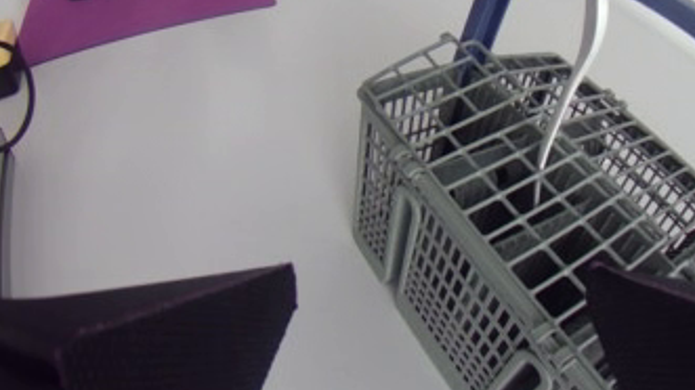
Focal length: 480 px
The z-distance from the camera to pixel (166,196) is 34.5 centimeters.
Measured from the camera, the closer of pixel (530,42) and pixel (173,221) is pixel (173,221).
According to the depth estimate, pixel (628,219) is 18.8 centimeters from the camera.
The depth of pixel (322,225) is 33.5 centimeters.
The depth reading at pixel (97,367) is 4.9 centimeters.
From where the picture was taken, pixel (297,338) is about 27.6 centimeters away.
